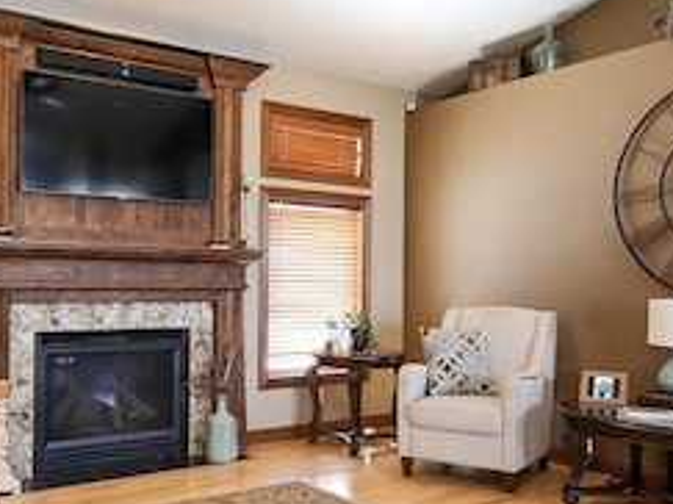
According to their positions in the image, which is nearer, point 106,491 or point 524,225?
point 106,491

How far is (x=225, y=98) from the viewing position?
16.3 feet

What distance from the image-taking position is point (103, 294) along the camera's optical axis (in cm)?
440

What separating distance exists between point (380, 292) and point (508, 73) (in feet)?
6.26

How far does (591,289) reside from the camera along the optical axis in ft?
15.4

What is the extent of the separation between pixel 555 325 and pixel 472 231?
45.4 inches

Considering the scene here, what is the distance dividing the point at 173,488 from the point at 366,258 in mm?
2485

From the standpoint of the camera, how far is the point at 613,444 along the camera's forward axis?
4.54m

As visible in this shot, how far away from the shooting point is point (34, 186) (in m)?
4.18

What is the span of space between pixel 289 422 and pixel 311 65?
2.67 metres

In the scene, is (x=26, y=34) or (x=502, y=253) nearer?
(x=26, y=34)

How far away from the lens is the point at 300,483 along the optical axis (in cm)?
413

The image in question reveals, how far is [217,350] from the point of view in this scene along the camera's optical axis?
15.9 ft

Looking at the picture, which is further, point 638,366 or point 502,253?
point 502,253

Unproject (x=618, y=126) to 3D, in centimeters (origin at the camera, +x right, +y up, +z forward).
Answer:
(171, 76, 459)

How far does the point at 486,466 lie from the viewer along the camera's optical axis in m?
4.09

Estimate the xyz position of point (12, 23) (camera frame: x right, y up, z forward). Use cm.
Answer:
(-187, 130, 408)

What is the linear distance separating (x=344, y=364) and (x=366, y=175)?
158 cm

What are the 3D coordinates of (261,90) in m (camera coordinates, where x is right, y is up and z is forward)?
(-0.56, 1.16, 5.27)

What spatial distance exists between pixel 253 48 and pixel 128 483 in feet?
9.90

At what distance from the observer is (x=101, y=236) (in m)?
4.46
